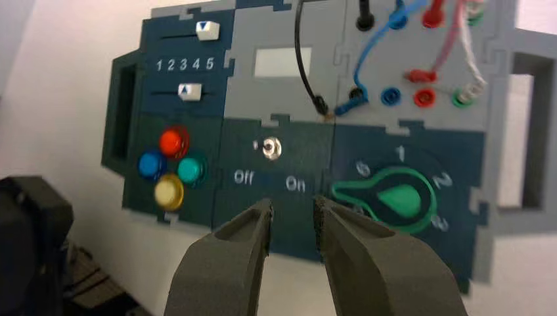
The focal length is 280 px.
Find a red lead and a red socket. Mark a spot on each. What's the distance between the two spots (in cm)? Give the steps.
Red lead: at (448, 47), depth: about 19.3 cm
Red socket: at (423, 99), depth: about 19.5 cm
Gap across the image: about 4.0 cm
Depth gap = 19.5 - 19.3 = 0.2 cm
Straight-line distance = sqrt(gap across the image^2 + depth gap^2) = sqrt(4.0^2 + 0.2^2) = 4.0 cm
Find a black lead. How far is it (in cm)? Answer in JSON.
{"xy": [299, 56], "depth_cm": 22.1}
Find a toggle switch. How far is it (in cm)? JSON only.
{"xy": [271, 147], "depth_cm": 23.0}
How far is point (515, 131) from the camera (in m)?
0.211
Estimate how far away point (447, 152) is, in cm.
18.9
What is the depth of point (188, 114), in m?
0.263
